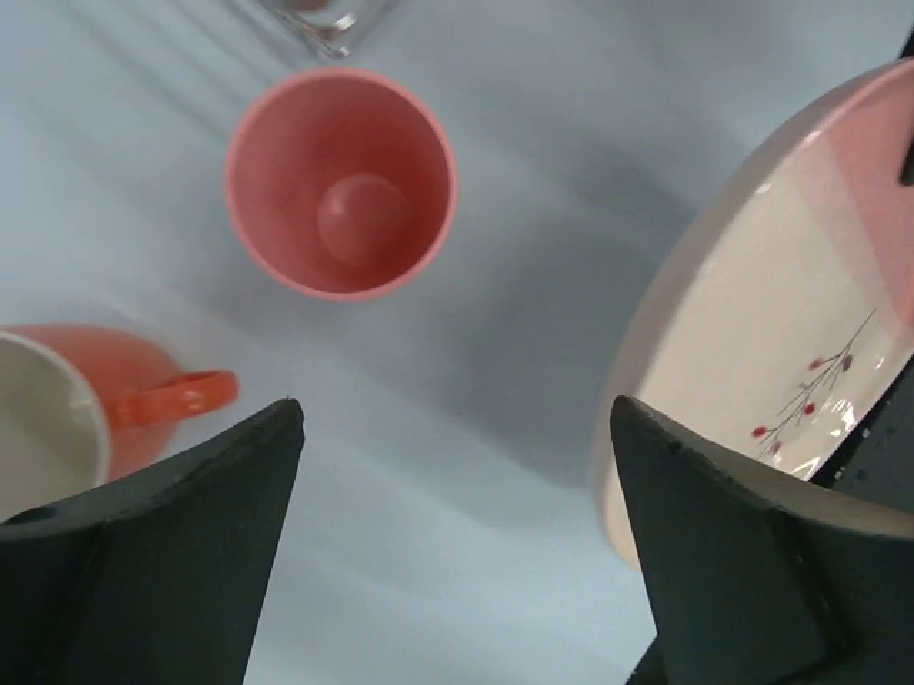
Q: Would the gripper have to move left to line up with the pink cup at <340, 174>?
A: yes
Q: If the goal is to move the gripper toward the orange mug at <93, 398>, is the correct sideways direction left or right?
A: left
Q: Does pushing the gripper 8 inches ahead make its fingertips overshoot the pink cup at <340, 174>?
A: yes
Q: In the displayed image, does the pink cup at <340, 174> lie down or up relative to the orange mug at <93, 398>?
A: up
